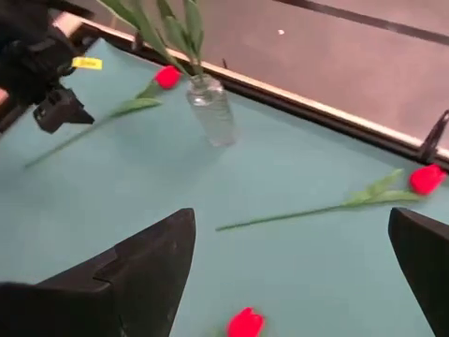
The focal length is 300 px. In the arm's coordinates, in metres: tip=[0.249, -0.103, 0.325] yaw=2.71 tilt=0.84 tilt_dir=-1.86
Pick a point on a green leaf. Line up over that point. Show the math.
Green leaf: at (195, 29)
Going straight down, the gripper lands at: (318, 294)
Offset right in the image ≈ -0.108 m
Offset up in the image ≈ 0.241 m
Image right, in the arm's axes = (cos(yaw), sin(yaw)) = (cos(2.71), sin(2.71)) = (-0.908, 0.418)
Image up, in the arm's axes = (-sin(yaw), cos(yaw)) = (-0.418, -0.908)
Move = offset right × image right + offset up × image up = -0.108 × (-0.908, 0.418) + 0.241 × (-0.418, -0.908) = (-0.003, -0.264) m
New position = tip + move = (0.249, -0.103) + (-0.003, -0.264) = (0.246, -0.367) m
Length of the move = √((-0.003)² + (-0.264)²) = 0.264 m
Already lined up (within 0.02 m)? 0.264 ≥ 0.02, so no
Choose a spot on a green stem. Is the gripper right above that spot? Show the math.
Green stem: at (324, 210)
Going straight down, the gripper lands at: (318, 294)
Offset right in the image ≈ 0.016 m
Offset up in the image ≈ 0.118 m
Image right, in the arm's axes = (cos(yaw), sin(yaw)) = (cos(2.71), sin(2.71)) = (-0.908, 0.418)
Image up, in the arm's axes = (-sin(yaw), cos(yaw)) = (-0.418, -0.908)
Move = offset right × image right + offset up × image up = 0.016 × (-0.908, 0.418) + 0.118 × (-0.418, -0.908) = (-0.064, -0.100) m
New position = tip + move = (0.249, -0.103) + (-0.064, -0.100) = (0.185, -0.203) m
Length of the move = √((-0.064)² + (-0.100)²) = 0.119 m
Lined up (within 0.02 m)? 0.119 ≥ 0.02, so no
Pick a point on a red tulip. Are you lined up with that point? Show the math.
Red tulip: at (427, 177)
Going straight down, the gripper lands at: (318, 294)
Offset right in the image ≈ 0.166 m
Offset up in the image ≈ 0.152 m
Image right, in the arm's axes = (cos(yaw), sin(yaw)) = (cos(2.71), sin(2.71)) = (-0.908, 0.418)
Image up, in the arm's axes = (-sin(yaw), cos(yaw)) = (-0.418, -0.908)
Move = offset right × image right + offset up × image up = 0.166 × (-0.908, 0.418) + 0.152 × (-0.418, -0.908) = (-0.214, -0.069) m
New position = tip + move = (0.249, -0.103) + (-0.214, -0.069) = (0.035, -0.172) m
Length of the move = √((-0.214)² + (-0.069)²) = 0.225 m
Lined up (within 0.02 m)? 0.225 ≥ 0.02, so no
